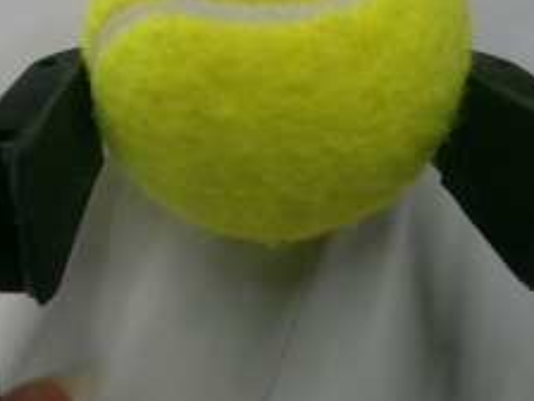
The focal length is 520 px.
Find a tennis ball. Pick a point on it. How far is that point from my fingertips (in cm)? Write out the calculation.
Where the fingertips would meet: pixel (256, 106), depth ~ 10.8 cm
Tennis ball: pixel (277, 53), depth ~ 5.8 cm
Forward = object depth - fingertip depth = 5.8 - 10.8 = -5.0 cm
Right of the fingertips ~ 0.0 cm
Down from the fingertips ~ -0.4 cm
Distance = sqrt(forward**2 + right**2 + down**2) = sqrt((-5.0)**2 + 0.0**2 + (-0.4)**2) = 5.0 cm
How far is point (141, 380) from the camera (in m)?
0.099
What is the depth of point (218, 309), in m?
0.107
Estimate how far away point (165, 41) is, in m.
0.062
